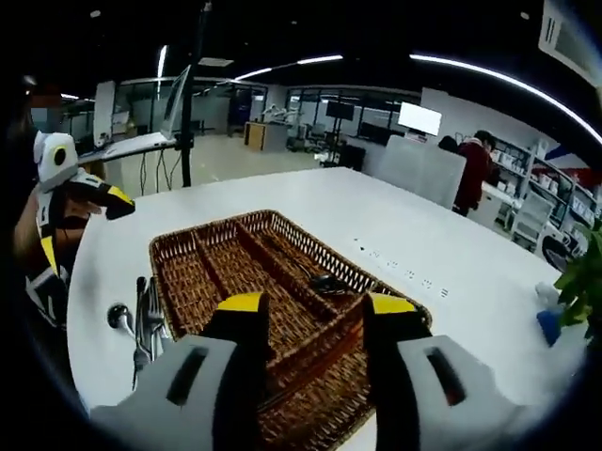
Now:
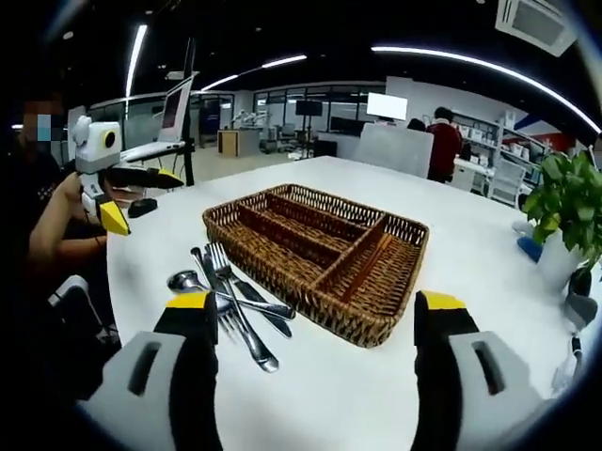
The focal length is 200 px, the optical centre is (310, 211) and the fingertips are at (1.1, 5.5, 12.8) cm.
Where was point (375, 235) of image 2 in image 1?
[355, 313]
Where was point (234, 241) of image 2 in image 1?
[167, 286]
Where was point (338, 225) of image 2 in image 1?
[306, 289]
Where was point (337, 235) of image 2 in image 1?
[302, 302]
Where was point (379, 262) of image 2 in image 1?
[344, 357]
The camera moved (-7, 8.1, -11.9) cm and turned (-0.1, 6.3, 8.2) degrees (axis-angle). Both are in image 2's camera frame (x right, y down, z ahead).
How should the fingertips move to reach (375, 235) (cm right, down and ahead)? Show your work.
Match in image 1: (355, 313)
Lens distortion: too large to triangulate
Depth by eye ≈ 35.3 cm
Right of the camera ≈ 11.9 cm
Down from the camera ≈ 4.5 cm
Offset = (right, down, depth) - fingertips = (11.9, 4.5, 35.3) - (1.1, 5.5, 12.8) = (10.8, -1.0, 22.5) cm
Between the fingers? no
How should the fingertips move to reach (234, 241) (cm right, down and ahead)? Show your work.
Match in image 1: (167, 286)
Lens distortion: too large to triangulate
Depth by eye ≈ 26.8 cm
Right of the camera ≈ -10.9 cm
Down from the camera ≈ 4.4 cm
Offset = (right, down, depth) - fingertips = (-10.9, 4.4, 26.8) - (1.1, 5.5, 12.8) = (-12.0, -1.1, 14.0) cm
Between the fingers? no
